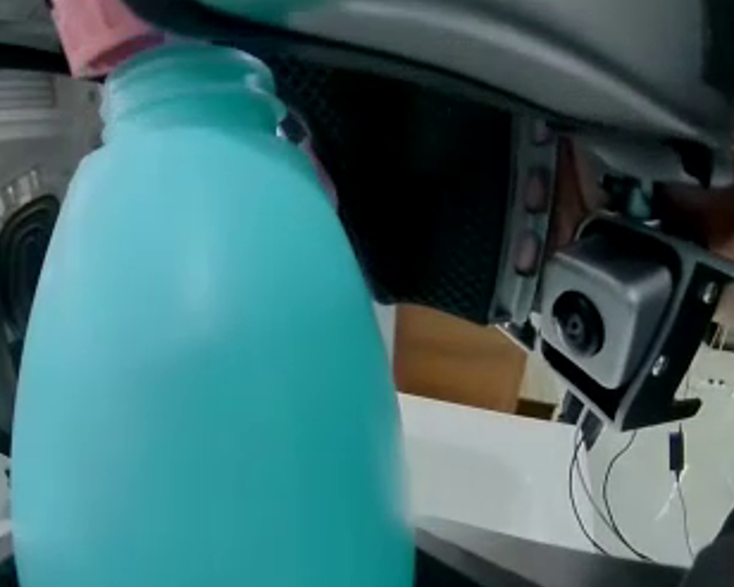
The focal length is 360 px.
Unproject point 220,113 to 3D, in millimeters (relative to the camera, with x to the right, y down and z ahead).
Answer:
(-29, -41, 73)

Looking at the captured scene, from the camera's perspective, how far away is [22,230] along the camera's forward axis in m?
0.36

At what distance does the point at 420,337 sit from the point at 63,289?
44.97 inches

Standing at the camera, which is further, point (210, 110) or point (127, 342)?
point (210, 110)

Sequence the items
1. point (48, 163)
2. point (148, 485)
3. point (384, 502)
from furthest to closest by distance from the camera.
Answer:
point (48, 163) > point (384, 502) > point (148, 485)

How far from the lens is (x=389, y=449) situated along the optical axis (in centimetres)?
7.6

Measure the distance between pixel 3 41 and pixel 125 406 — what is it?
0.54 m

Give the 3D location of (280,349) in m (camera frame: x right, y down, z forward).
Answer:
(-0.015, 0.010, 0.061)

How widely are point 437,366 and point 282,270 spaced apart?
1162 mm

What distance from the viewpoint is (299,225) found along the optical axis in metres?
0.07

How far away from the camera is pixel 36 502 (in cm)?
4.1

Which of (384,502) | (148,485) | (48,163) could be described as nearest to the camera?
(148,485)

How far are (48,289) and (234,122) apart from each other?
0.06 meters

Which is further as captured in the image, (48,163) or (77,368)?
(48,163)

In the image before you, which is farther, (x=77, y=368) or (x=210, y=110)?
(x=210, y=110)

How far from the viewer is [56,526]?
0.04 m

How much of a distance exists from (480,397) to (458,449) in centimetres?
79.6

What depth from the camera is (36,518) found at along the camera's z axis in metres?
0.04

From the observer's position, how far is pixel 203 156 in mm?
66

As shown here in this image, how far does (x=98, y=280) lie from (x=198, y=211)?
2.3 cm

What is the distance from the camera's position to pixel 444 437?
0.44 meters

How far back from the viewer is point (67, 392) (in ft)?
0.15

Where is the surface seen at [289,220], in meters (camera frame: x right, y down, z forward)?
(-0.015, -0.015, 0.071)
